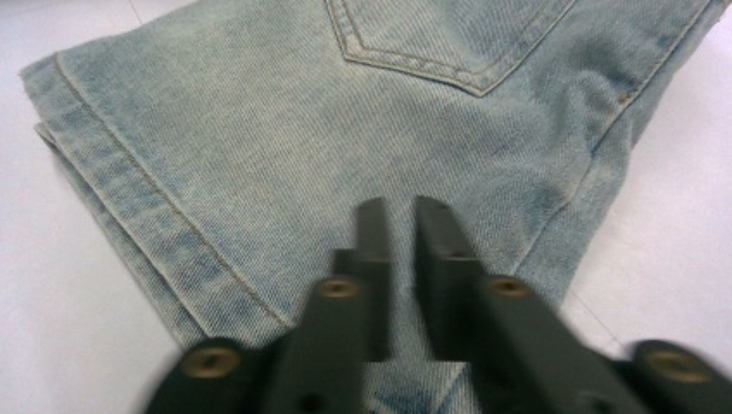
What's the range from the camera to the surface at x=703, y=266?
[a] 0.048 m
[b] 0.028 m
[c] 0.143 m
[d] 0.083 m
[c] 0.143 m
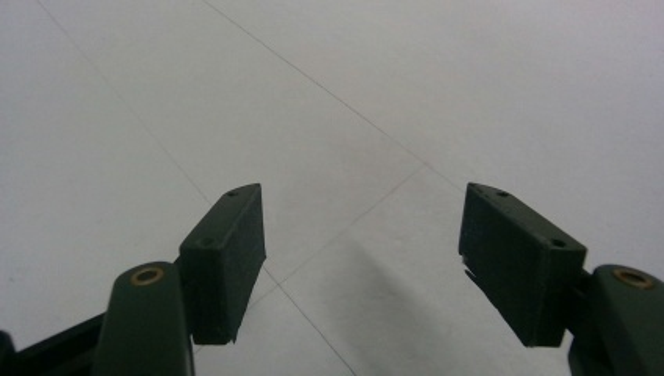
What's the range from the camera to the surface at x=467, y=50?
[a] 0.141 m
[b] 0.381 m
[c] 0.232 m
[c] 0.232 m
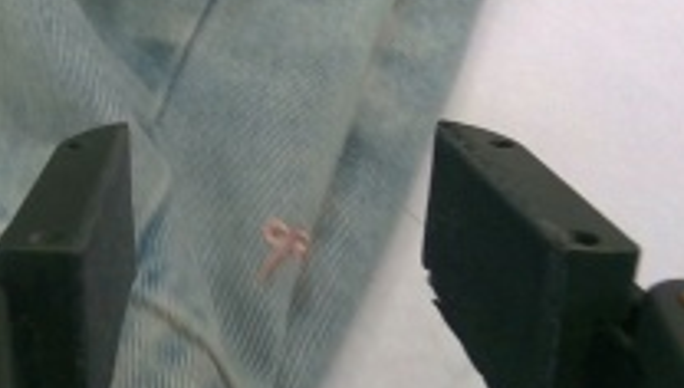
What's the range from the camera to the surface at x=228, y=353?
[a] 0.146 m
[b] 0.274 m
[a] 0.146 m
